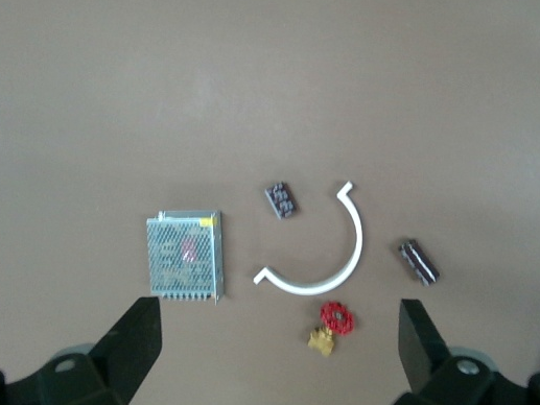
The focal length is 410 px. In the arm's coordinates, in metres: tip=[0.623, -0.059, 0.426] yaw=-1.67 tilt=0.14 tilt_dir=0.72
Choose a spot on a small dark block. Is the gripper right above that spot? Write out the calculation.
Small dark block: at (279, 195)
Spot straight below the gripper: (328, 211)
Error right in the image ~ -0.068 m
Error up in the image ~ 0.026 m
Image right, in the arm's axes = (cos(yaw), sin(yaw)) = (cos(-1.67), sin(-1.67)) = (-0.099, -0.995)
Image up, in the arm's axes = (-sin(yaw), cos(yaw)) = (0.995, -0.099)
Move = error right * image right + error up * image up = -0.068 * (-0.099, -0.995) + 0.026 * (0.995, -0.099) = (0.033, 0.065) m
New position = tip + move = (0.623, -0.059) + (0.033, 0.065) = (0.656, 0.006) m
Distance to move = sqrt(0.033**2 + 0.065**2) = 0.073 m
Lined up (within 0.02 m)? 0.073 >= 0.02, so no
